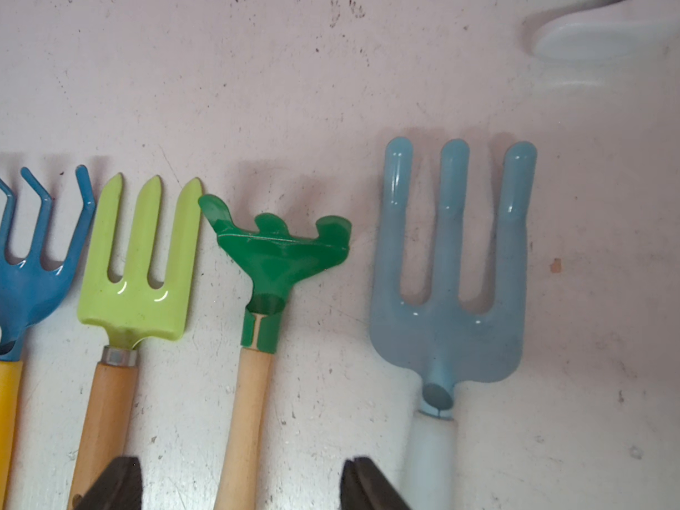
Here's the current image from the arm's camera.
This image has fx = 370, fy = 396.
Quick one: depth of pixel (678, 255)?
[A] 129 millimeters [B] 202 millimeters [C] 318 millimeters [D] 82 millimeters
[B]
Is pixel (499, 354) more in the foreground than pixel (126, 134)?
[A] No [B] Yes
[B]
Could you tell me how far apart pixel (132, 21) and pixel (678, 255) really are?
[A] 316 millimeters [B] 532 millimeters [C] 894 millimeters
[A]
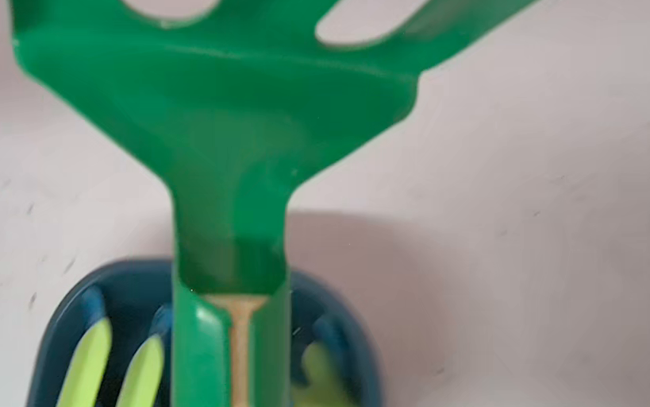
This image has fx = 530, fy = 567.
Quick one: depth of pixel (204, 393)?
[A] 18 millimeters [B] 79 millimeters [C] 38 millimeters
[B]
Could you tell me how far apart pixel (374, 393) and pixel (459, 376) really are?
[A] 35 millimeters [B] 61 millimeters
[B]
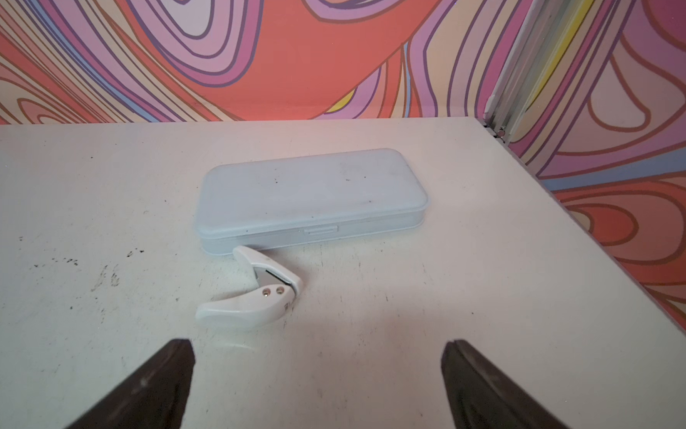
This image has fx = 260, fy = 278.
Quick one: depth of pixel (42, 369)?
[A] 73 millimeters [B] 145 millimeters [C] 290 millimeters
[B]
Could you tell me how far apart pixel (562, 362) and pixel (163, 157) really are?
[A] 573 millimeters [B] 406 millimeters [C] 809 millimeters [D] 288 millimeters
[B]
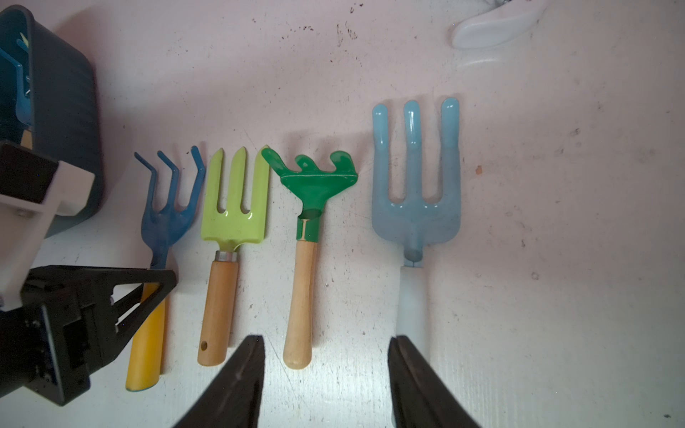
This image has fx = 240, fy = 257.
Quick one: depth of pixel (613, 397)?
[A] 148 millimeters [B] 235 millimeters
[A]
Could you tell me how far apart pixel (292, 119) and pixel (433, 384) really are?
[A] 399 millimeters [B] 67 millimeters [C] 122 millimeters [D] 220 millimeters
[D]
